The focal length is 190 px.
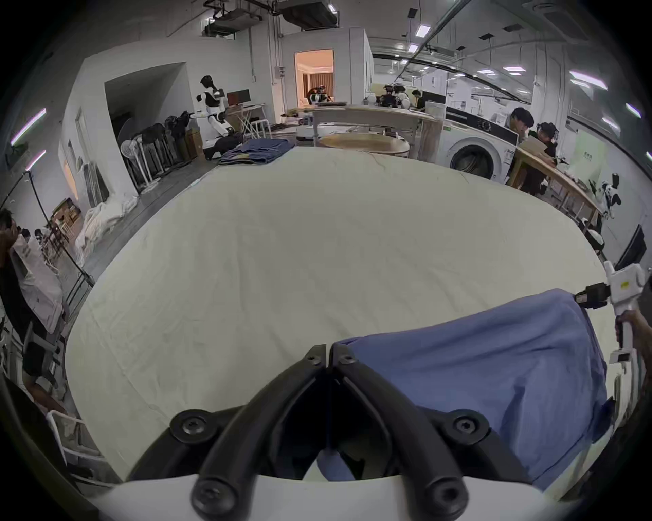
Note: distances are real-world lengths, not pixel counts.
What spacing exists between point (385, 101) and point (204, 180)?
7.713ft

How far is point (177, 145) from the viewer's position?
108.57 inches

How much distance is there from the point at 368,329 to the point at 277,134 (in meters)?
4.54

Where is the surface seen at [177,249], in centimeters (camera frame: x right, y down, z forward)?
(-30.6, -2.3, 32.2)

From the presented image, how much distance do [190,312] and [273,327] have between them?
13.4cm

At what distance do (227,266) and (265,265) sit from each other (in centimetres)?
6.8

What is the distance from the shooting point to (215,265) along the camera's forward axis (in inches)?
11.48

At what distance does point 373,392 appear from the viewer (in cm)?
7.1

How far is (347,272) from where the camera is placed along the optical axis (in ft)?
0.92

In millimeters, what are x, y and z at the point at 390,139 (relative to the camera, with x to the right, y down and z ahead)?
(580, -1096, 1461)

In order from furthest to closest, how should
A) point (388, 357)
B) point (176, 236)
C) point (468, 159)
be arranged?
1. point (468, 159)
2. point (176, 236)
3. point (388, 357)

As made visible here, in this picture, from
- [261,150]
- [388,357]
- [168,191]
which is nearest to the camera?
[388,357]

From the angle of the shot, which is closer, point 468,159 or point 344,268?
point 344,268

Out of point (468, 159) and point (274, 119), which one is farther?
point (274, 119)

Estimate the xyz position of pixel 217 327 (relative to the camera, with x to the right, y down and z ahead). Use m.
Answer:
(-0.144, 0.088, 0.220)

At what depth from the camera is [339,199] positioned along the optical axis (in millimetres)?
422

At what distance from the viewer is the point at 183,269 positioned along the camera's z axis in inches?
11.31

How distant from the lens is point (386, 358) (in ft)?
0.53

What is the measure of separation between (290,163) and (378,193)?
337 millimetres

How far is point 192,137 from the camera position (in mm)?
2895

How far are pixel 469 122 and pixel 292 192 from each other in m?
1.20

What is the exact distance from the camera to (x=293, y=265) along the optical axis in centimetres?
29.0

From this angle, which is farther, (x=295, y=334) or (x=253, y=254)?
(x=253, y=254)
